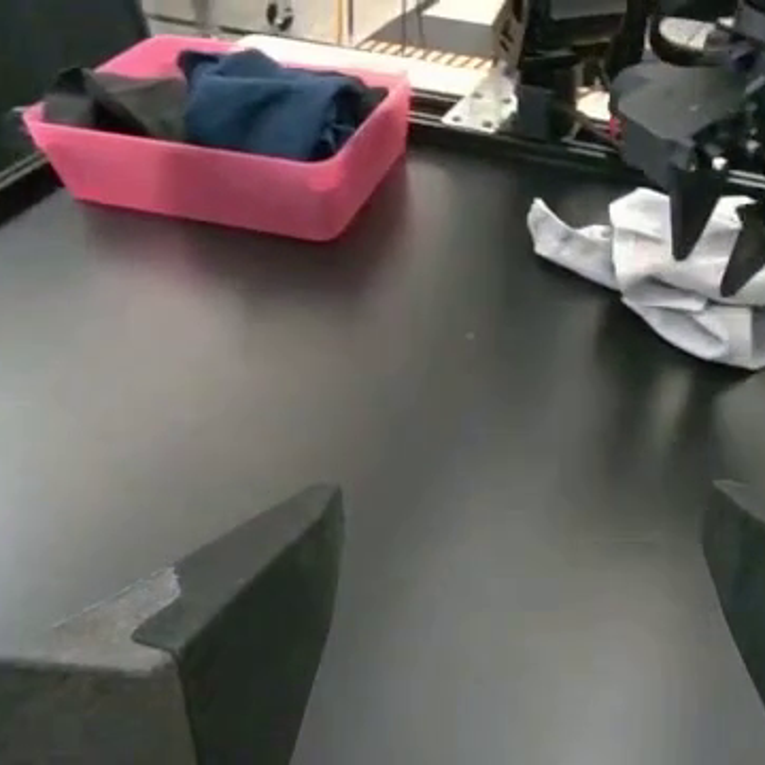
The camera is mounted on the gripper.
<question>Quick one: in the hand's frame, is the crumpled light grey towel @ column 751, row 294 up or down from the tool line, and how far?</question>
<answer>Down 3.3 cm</answer>
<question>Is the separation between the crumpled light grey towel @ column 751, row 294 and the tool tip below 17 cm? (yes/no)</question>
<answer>No</answer>
